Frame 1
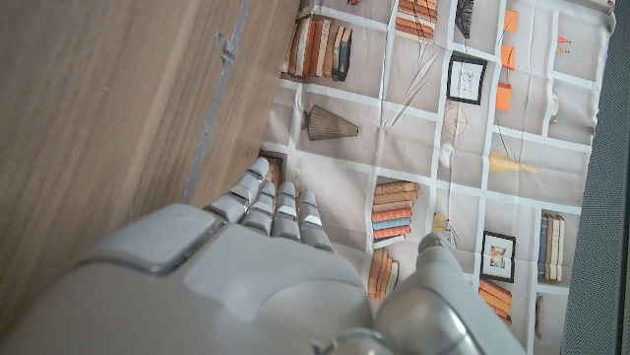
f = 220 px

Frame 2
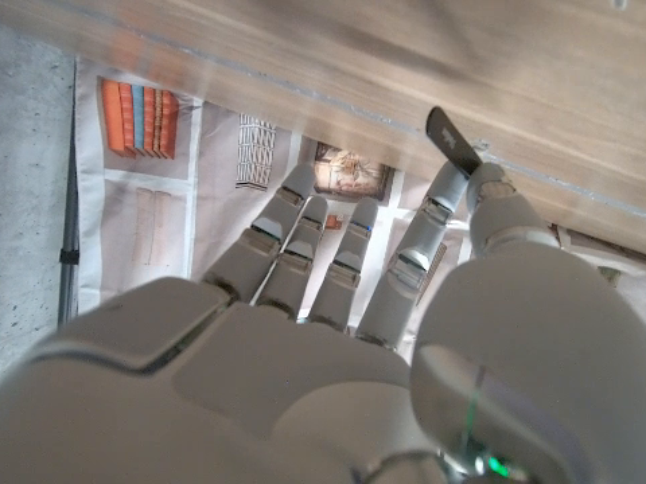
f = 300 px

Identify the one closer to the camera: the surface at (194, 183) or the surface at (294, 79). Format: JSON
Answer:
{"value": "surface at (294, 79)"}
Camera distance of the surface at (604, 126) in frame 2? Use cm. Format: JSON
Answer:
{"value_cm": 13.5}
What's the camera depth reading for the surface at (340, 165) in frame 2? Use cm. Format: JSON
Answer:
{"value_cm": 53.1}
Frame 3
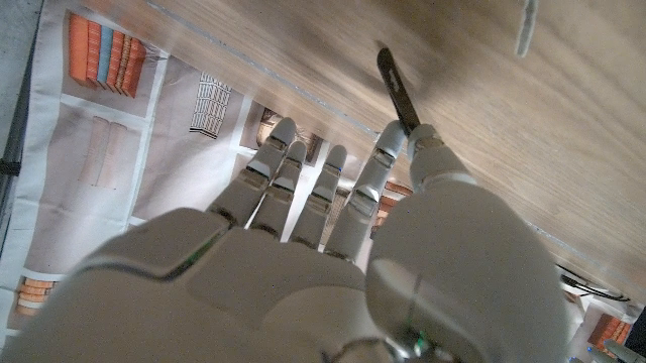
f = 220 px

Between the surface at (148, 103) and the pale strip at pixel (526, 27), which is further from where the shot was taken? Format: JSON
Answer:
{"value": "surface at (148, 103)"}
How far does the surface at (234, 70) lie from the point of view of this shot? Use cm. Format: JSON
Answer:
{"value_cm": 31.0}
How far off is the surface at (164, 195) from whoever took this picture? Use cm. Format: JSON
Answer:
{"value_cm": 49.7}
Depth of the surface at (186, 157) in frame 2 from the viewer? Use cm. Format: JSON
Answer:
{"value_cm": 58.1}
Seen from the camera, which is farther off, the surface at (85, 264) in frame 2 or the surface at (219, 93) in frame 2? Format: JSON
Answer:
{"value": "surface at (85, 264) in frame 2"}
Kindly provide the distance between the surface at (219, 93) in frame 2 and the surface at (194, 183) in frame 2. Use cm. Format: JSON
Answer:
{"value_cm": 19.8}
